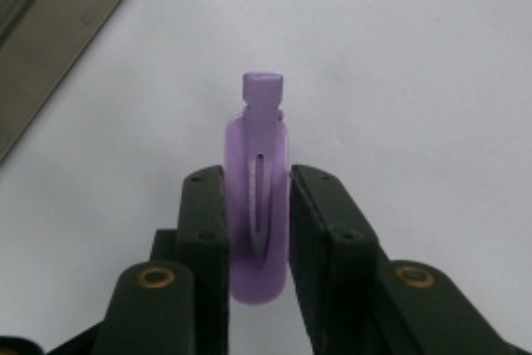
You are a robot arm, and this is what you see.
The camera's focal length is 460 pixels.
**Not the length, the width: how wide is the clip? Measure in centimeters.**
1.3

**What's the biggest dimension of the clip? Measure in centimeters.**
5.0

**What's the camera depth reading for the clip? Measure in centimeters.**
9.8

